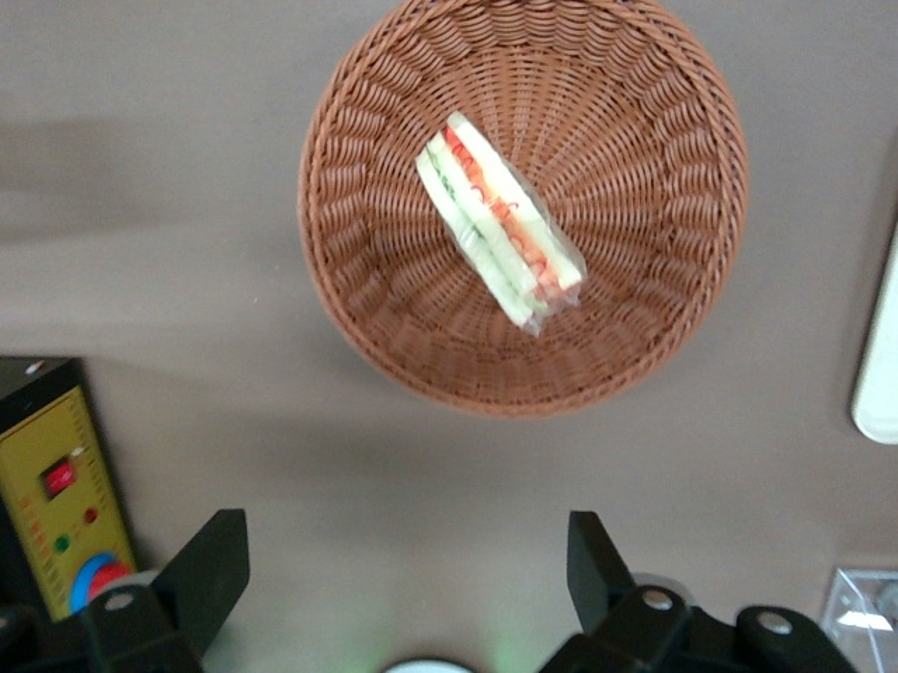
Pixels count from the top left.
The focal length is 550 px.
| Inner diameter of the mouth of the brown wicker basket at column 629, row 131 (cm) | 27.5 |
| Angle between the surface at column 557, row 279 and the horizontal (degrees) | 27 |
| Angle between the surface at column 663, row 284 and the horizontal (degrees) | 60 |
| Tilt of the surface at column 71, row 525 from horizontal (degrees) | 89 |
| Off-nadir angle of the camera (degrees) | 22 |
